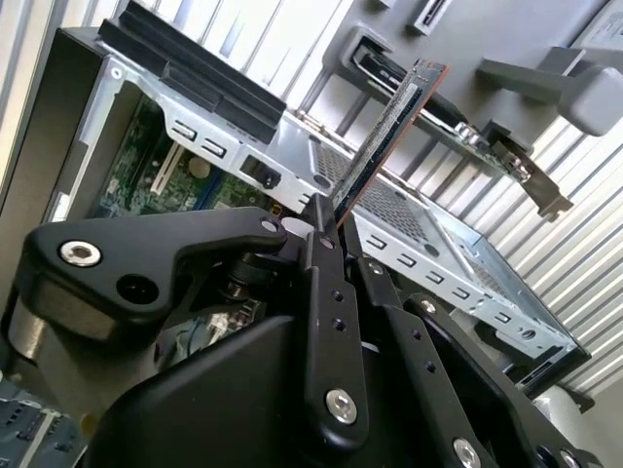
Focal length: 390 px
I need to know which is nearer the camera, the surface at [328, 146] or the surface at [193, 324].

The surface at [328, 146], it seems.

I need to know which is nearer the camera, the surface at [112, 288] or the surface at [424, 198].

The surface at [112, 288], it seems.

I need to know which is nearer the camera, the surface at [170, 94] or the surface at [272, 362].

The surface at [272, 362], it seems.

In this picture, how far from the camera is the surface at [24, 16]? (Unit: millimetres)

Looks like 295 mm.

how far is it the surface at [170, 94] to the surface at [112, 288]
(Unit: millimetres)

My estimate is 136 mm.

Q: distance between the surface at [272, 362] and the surface at [193, 324]? (Unit: millimetres)

380 mm or so.

